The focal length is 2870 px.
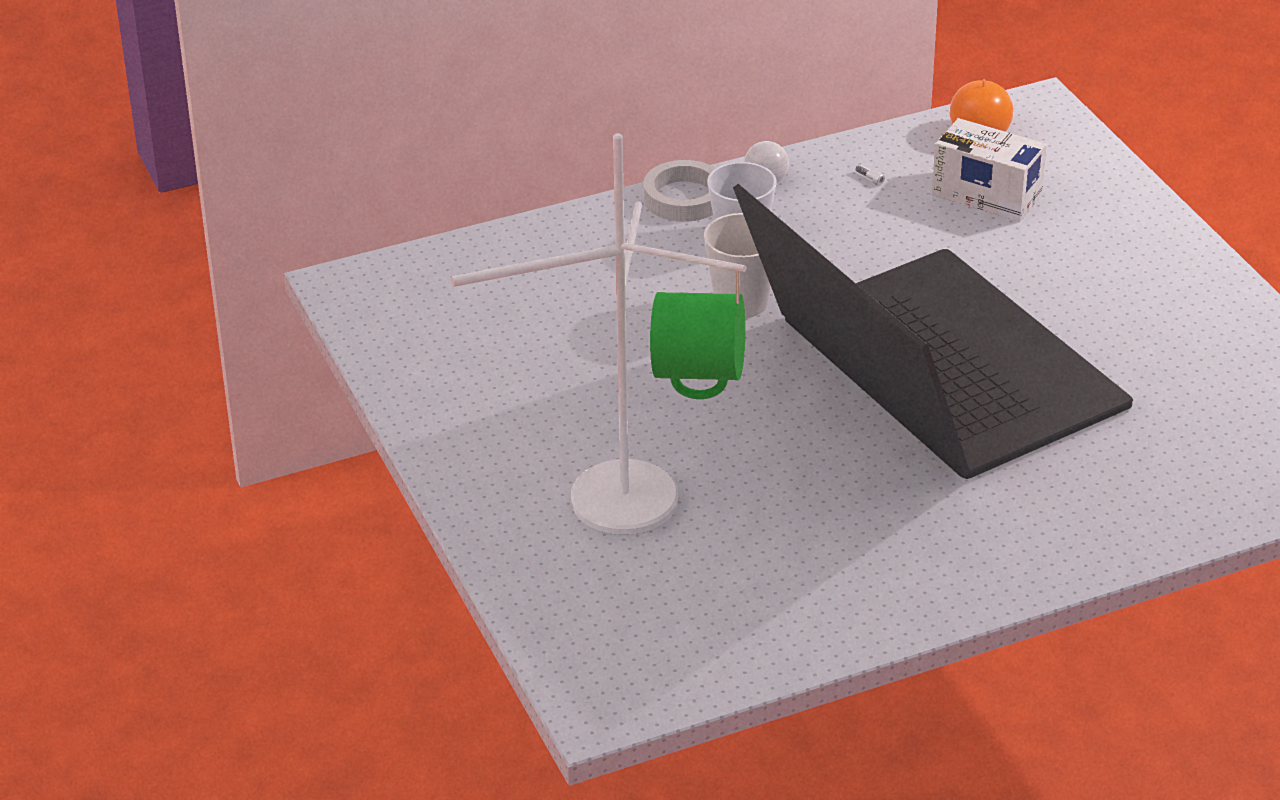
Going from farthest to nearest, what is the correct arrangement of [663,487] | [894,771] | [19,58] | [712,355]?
[19,58]
[894,771]
[663,487]
[712,355]

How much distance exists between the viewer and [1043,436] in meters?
3.225

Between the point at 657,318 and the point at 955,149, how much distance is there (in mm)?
809

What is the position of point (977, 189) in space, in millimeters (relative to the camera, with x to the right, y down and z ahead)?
(420, -262, 3579)

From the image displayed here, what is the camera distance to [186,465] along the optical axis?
164.34 inches

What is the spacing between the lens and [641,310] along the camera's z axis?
3.439m

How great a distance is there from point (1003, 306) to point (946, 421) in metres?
0.352

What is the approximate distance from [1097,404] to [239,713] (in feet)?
4.039

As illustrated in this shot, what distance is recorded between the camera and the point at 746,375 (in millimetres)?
3337

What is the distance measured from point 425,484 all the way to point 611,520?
0.223 metres

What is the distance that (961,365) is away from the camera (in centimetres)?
332.6

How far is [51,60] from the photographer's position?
505.2 centimetres

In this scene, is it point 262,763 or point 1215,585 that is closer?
point 262,763

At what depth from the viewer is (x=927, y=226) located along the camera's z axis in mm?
3569

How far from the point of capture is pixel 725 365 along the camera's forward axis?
2880 millimetres

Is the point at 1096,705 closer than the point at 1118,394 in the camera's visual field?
No

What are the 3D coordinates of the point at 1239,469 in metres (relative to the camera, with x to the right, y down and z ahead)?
(0.667, 0.077, 3.194)
